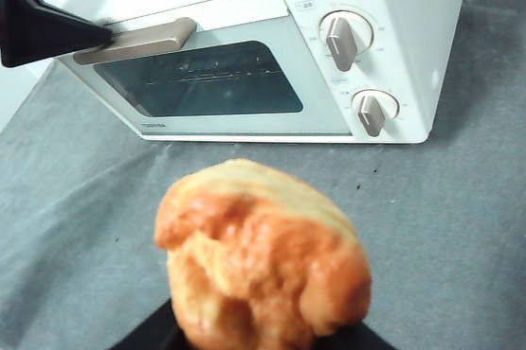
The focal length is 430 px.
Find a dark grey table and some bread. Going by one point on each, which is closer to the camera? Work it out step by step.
Dark grey table: at (470, 247), depth ≈ 32.8 cm
Bread: at (265, 271), depth ≈ 7.9 cm
Comparison: 7.9 < 32.8
Closer to the camera: bread
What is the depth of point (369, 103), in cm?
32.9
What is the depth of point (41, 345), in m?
0.49
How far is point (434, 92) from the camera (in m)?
0.36
